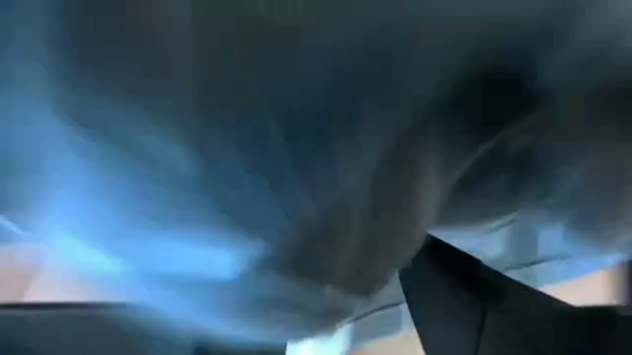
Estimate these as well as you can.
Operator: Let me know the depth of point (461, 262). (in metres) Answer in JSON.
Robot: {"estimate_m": 0.074}
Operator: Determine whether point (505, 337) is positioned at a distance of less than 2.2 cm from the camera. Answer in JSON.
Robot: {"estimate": false}
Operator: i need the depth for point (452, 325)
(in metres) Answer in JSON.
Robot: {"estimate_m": 0.067}
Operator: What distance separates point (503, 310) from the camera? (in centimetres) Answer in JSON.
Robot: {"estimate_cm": 5.5}
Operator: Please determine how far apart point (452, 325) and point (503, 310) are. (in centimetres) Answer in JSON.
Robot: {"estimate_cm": 1.5}
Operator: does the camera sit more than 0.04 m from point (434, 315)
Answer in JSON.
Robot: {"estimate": true}
